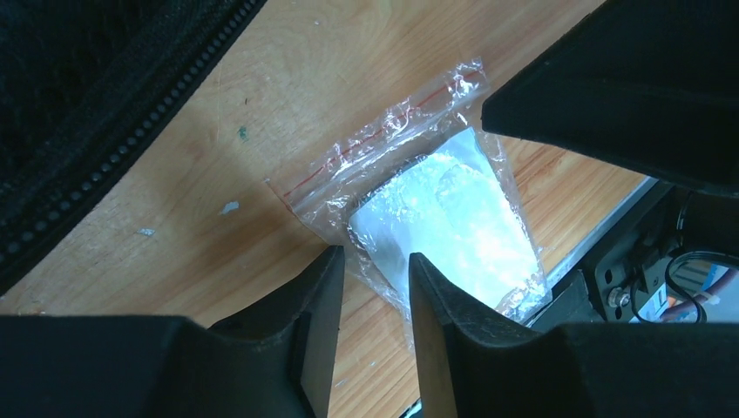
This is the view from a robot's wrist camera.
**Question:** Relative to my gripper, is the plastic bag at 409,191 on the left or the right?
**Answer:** right

